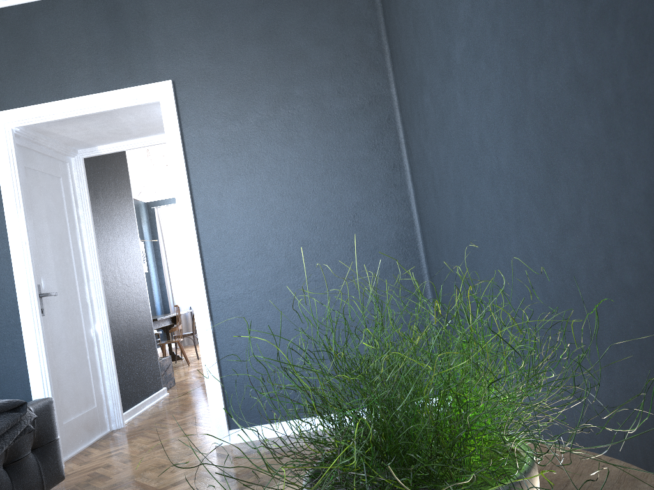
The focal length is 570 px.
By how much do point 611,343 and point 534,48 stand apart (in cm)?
62

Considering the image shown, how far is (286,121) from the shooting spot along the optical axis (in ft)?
11.5

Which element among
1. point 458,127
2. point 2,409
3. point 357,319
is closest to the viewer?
point 458,127

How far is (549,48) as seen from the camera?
43.8 inches

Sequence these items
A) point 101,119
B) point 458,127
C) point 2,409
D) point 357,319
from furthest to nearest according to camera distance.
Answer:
point 101,119
point 357,319
point 2,409
point 458,127

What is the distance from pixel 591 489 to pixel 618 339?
1.36 feet

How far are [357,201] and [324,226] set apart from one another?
10.0 inches

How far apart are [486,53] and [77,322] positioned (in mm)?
3672

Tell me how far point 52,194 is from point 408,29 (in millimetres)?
2887

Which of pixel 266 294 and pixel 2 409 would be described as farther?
pixel 266 294

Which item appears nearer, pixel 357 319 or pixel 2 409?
pixel 2 409

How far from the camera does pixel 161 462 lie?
3.31 meters

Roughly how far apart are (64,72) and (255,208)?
1500 millimetres

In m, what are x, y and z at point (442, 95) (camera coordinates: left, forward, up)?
(-0.44, 2.17, 0.61)

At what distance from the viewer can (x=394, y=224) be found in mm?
3463

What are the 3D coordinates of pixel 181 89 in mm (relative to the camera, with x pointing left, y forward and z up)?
(914, 3547, 1031)

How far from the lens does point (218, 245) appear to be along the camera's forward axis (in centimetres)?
351

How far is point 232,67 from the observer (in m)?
3.54

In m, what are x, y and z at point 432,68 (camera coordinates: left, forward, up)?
(-0.42, 2.29, 0.75)

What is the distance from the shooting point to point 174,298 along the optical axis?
11127 mm

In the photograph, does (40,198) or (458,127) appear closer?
(458,127)

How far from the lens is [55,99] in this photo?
358 cm

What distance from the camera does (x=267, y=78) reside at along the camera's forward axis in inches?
139
